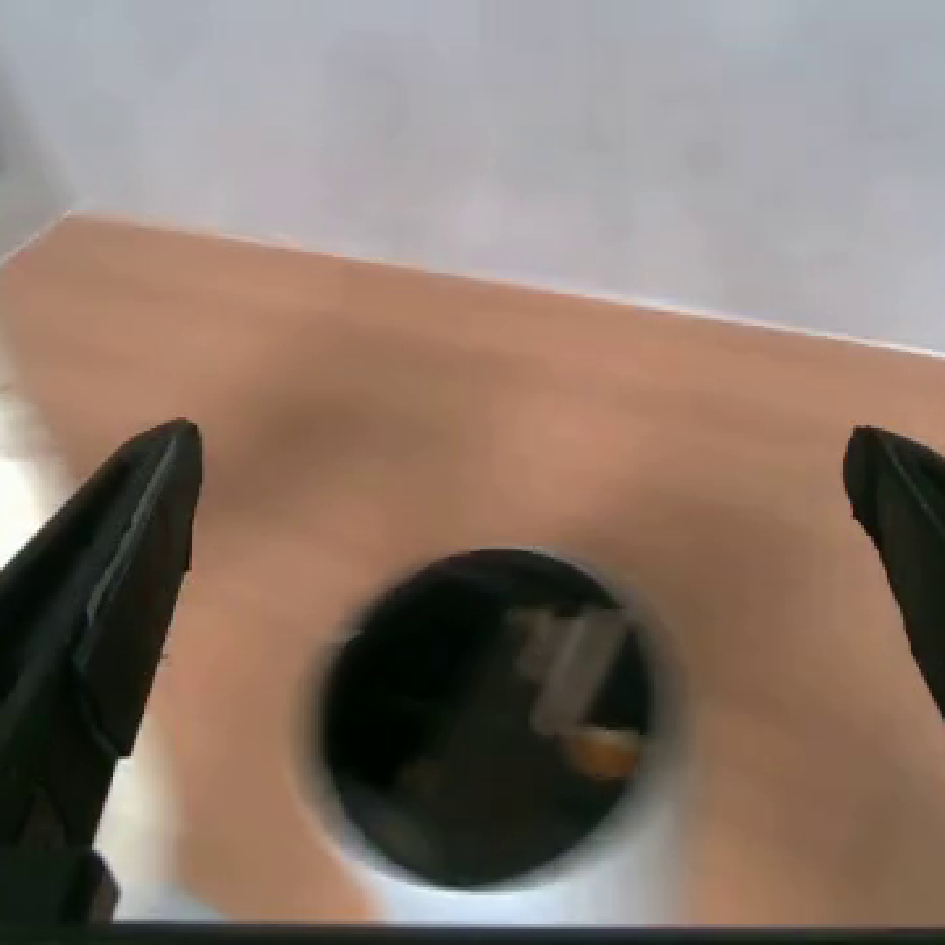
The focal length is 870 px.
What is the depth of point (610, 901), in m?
0.298
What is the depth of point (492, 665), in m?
0.348
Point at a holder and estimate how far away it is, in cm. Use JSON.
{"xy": [481, 710], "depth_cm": 33.6}
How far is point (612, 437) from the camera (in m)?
0.696
